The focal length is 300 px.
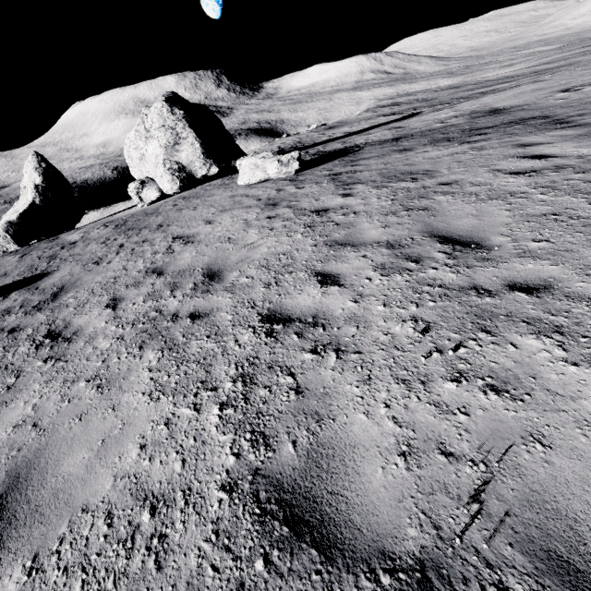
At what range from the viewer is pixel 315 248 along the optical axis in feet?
17.5

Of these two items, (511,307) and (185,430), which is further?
(511,307)

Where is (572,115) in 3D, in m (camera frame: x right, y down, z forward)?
(7.98, -5.19, 8.53)

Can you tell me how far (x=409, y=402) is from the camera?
2391 mm

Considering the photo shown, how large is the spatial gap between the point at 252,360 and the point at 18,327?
217 inches

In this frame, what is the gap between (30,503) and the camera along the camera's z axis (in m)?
2.48

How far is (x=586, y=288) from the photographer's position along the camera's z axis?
2.91m

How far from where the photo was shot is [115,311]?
523cm

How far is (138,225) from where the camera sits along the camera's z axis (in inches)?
441

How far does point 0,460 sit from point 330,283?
4.11 metres

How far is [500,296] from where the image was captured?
311cm

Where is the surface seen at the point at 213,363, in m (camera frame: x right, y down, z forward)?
(-0.94, 0.78, 3.38)

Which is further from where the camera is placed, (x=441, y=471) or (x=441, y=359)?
(x=441, y=359)

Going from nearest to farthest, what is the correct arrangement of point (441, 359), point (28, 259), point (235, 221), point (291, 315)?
point (441, 359) → point (291, 315) → point (235, 221) → point (28, 259)

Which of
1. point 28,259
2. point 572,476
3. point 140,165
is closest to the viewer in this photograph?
point 572,476

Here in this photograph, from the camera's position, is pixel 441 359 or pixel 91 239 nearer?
pixel 441 359

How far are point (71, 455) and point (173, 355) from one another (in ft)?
4.37

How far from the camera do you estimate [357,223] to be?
5793 mm

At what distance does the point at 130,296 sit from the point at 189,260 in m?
1.43

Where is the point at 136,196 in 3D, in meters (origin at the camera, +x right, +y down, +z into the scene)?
(-10.39, -6.48, 19.28)

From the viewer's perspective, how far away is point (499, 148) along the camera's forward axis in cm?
769

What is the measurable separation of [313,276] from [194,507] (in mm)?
3145

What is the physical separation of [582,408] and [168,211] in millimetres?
13464
